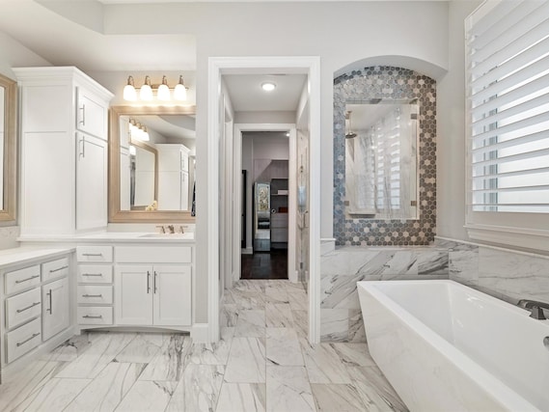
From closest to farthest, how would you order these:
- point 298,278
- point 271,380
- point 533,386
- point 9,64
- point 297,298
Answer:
1. point 533,386
2. point 271,380
3. point 9,64
4. point 297,298
5. point 298,278

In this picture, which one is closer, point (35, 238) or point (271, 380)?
point (271, 380)

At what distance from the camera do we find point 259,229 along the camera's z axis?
7.14 meters

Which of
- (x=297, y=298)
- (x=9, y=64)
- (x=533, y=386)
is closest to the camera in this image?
(x=533, y=386)

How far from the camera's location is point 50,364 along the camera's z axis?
2108 mm

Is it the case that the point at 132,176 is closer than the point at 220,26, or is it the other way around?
the point at 220,26

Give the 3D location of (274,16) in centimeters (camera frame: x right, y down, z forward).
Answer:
(0, -159, 249)

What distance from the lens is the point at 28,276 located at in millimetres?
2093

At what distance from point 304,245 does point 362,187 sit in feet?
5.33

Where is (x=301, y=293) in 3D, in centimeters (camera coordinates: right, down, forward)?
(35, 116, 393)

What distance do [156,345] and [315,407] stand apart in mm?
1408

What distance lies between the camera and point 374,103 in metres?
2.83

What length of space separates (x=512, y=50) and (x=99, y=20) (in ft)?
10.0

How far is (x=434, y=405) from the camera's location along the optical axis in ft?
4.23

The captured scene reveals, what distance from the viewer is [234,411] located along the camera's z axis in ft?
5.54

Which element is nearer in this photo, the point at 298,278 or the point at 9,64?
the point at 9,64

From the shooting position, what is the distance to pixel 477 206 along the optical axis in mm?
2251

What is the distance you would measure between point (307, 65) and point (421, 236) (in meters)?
1.85

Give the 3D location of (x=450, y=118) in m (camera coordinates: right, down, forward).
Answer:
(1.48, -0.74, 2.57)

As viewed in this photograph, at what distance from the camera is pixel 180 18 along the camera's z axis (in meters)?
2.47

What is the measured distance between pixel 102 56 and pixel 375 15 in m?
2.54

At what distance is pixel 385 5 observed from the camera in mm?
2528

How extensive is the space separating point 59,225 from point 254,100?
2.69 m
